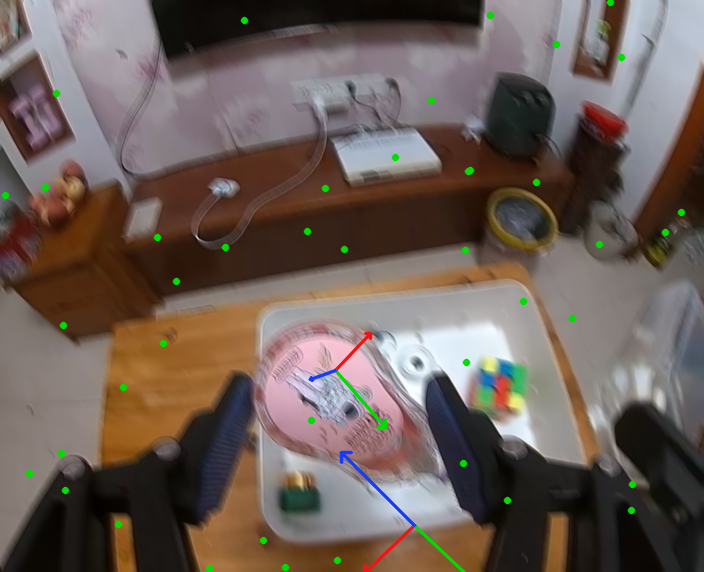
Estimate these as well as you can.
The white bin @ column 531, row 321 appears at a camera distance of 14.0 in.
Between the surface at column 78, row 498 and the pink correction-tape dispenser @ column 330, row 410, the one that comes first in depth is the surface at column 78, row 498.
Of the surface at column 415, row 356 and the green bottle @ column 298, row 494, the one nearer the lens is the green bottle @ column 298, row 494.
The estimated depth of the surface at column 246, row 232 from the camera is 41.3 in.
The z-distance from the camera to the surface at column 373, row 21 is 33.6 in.
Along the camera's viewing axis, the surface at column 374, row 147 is 43.3 in out.
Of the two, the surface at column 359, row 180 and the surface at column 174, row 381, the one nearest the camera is the surface at column 174, row 381.
